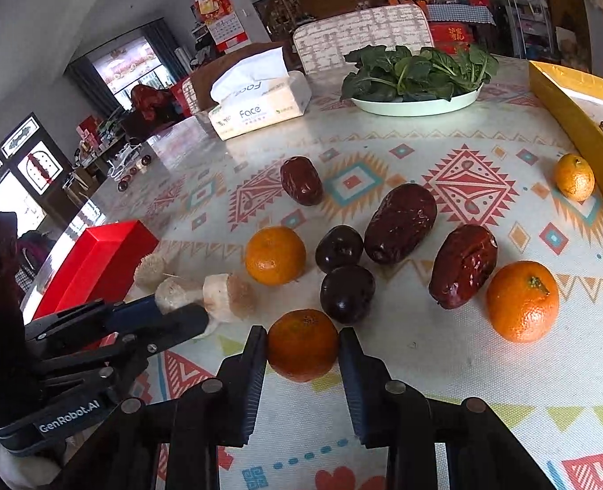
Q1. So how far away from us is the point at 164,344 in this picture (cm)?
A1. Maybe 12.0 cm.

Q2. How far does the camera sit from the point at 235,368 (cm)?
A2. Maybe 8.5 cm.

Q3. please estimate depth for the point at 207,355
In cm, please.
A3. 15.4 cm from the camera.

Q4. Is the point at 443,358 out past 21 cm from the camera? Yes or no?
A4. no

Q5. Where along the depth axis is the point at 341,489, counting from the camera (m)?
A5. It's about 0.080 m away.

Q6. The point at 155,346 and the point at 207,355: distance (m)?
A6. About 0.044 m, straight-line.

